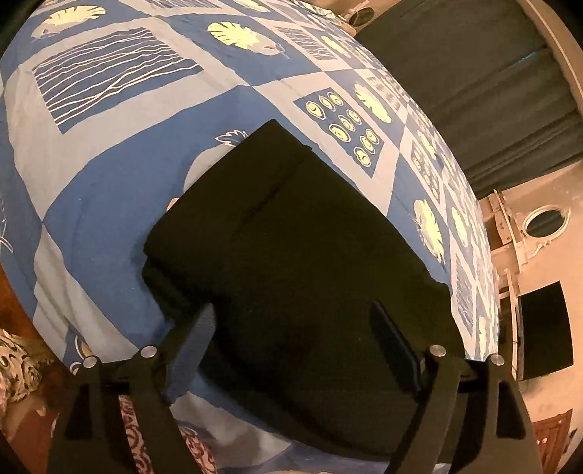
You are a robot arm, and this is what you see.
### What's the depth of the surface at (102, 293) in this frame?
From the lens, the surface at (102, 293) is about 8.9 cm away.

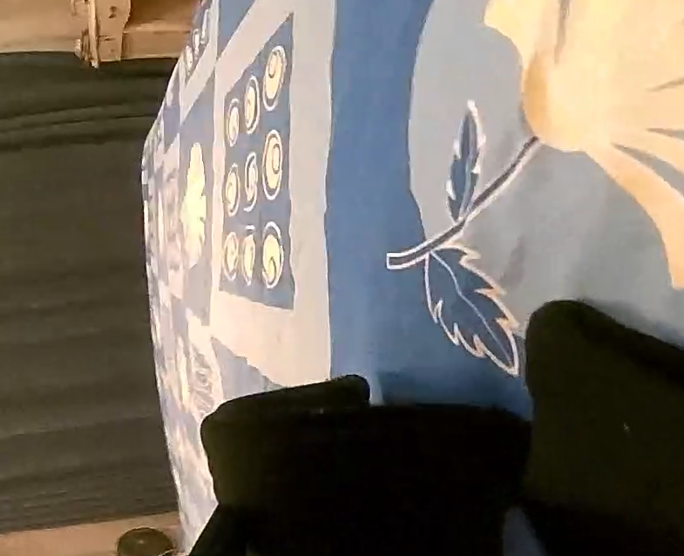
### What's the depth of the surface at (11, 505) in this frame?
From the lens, the surface at (11, 505) is about 260.8 cm away.

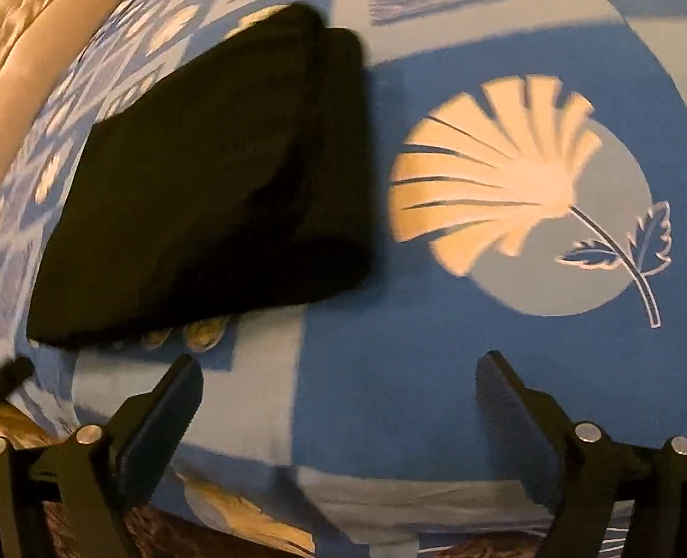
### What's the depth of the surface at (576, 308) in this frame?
From the lens, the surface at (576, 308) is about 13.3 cm away.

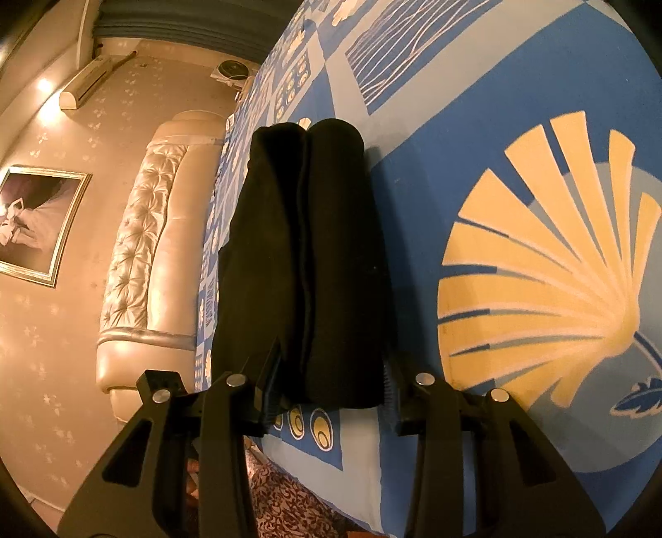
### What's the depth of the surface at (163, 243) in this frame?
From the lens, the surface at (163, 243) is about 112.2 cm away.

